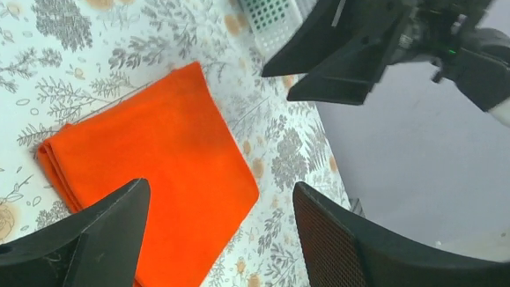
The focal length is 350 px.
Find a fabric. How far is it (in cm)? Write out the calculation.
Pixel: (168, 137)
Endpoints: (116, 106), (203, 278)
Size in pixels = √((203 − 116)² + (278 − 106)²) = 193 px
Real size ≈ 19.7 cm
Distance = focal length × real size ÷ size in pixels = 350 × 19.7 ÷ 193 = 35.7 cm
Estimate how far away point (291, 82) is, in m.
0.721
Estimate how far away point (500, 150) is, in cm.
68.5
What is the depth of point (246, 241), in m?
0.476
